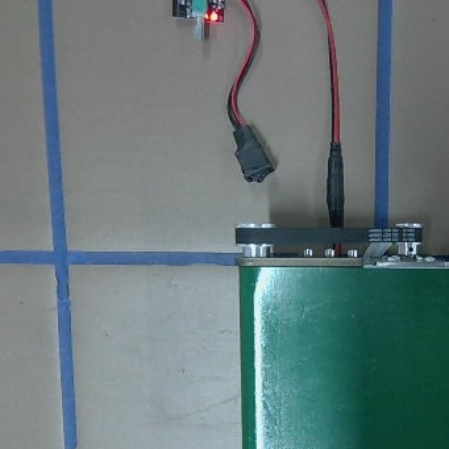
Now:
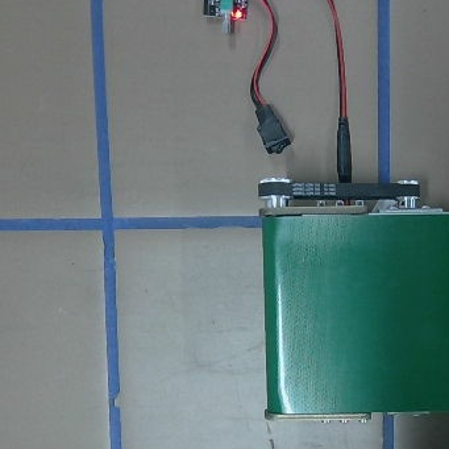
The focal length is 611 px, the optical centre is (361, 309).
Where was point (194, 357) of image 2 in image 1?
[161, 409]
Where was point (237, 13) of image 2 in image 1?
[212, 15]
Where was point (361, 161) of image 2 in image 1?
[355, 193]
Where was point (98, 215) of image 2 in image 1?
[49, 247]
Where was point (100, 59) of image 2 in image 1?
[50, 65]
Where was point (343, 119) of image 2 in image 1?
[335, 144]
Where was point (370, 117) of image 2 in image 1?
[366, 142]
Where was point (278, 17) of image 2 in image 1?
[261, 22]
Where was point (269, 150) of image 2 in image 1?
[248, 179]
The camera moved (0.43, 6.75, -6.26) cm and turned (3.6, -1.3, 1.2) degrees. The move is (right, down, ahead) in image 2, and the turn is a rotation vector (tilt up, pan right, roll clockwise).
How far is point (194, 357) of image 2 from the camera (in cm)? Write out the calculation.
Match in image 1: (161, 409)
Lens distortion: small
Corrected for the turn = (161, 409) rotated by (-3.6, 1.3, -1.2) degrees = (176, 452)
Disparity in y = 452 - 357 = 95 px
Pixels from centre = 452 - 309 = 143 px
Depth = (focal length * move down - pixels from centre * move ahead) / disparity = (611 * 6.75 - 143 * (-6.26)) / 95 = (4124.25 - (-895.18)) / 95 = 5019.43 / 95 = 52.8 cm
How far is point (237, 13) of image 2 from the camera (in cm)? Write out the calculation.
Match in image 1: (212, 15)
Lens distortion: small
Corrected for the turn = (212, 15) rotated by (-3.6, 1.3, -1.2) degrees = (225, 65)
Disparity in y = 65 - 13 = 52 px
Pixels from centre = 65 - 309 = -244 px
Depth = (focal length * move down - pixels from centre * move ahead) / disparity = (611 * 6.75 - (-244) * (-6.26)) / 52 = (4124.25 - 1527.44) / 52 = 2596.81 / 52 = 49.9 cm
